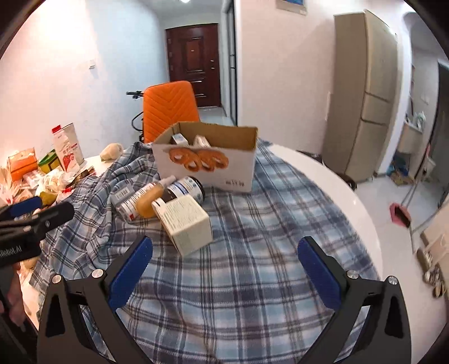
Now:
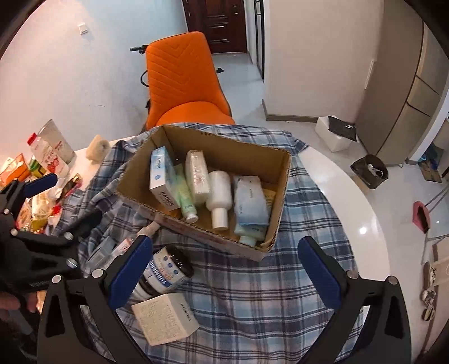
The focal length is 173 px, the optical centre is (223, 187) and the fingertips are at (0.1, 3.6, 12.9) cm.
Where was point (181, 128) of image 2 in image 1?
[191, 123]
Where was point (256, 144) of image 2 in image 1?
[240, 126]
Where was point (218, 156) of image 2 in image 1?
[215, 139]
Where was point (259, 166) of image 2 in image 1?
[242, 141]
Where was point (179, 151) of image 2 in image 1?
[188, 138]
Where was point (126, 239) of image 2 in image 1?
[150, 183]
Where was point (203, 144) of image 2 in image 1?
[205, 134]
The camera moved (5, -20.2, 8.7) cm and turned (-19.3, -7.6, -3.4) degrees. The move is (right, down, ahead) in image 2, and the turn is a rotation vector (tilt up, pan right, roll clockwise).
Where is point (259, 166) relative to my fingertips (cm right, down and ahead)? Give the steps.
Match in image 1: (242, 141)
Lens distortion: small
Corrected for the turn = (242, 141) rotated by (19.3, 7.6, 3.4) degrees = (277, 69)
Shift in y = 69 − 166 = -97 px
Pixels from centre = 69 − 187 = -118 px
Depth = (focal length × move down − pixels from centre × move ahead) ÷ shift = (173 × (-20.2) − (-118) × 8.7) ÷ (-97) = (-3494.6 − (-1026.6)) ÷ (-97) = -2468 ÷ (-97) = 25.4 cm
Right of the camera = (x − centre x) × depth ÷ focal length = (259 − 223) × 25.4 ÷ 173 = 5.3 cm
Down from the camera = (y − centre y) × depth ÷ focal length = (166 − 187) × 25.4 ÷ 173 = -3.1 cm
Offset = (right, down, depth) − fingertips = (5.3, -3.1, 25.4) − (0.1, 3.6, 12.9) = (5.2, -6.7, 12.5) cm
Is that point where the fingertips would close? no
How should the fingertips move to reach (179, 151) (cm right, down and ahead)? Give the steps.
Match in image 1: (188, 138)
Lens distortion: small
Corrected for the turn = (188, 138) rotated by (19.3, 7.6, 3.4) degrees = (213, 65)
Shift in y = 65 − 151 = -86 px
Pixels from centre = 65 − 187 = -122 px
Depth = (focal length × move down − pixels from centre × move ahead) ÷ shift = (173 × (-20.2) − (-122) × 8.7) ÷ (-86) = (-3494.6 − (-1061.4)) ÷ (-86) = -2433.2 ÷ (-86) = 28.3 cm
Right of the camera ≈ -7.5 cm
Down from the camera ≈ -6.1 cm
Offset = (right, down, depth) − fingertips = (-7.5, -6.1, 28.3) − (0.1, 3.6, 12.9) = (-7.6, -9.7, 15.4) cm
Is that point where the fingertips would close? no
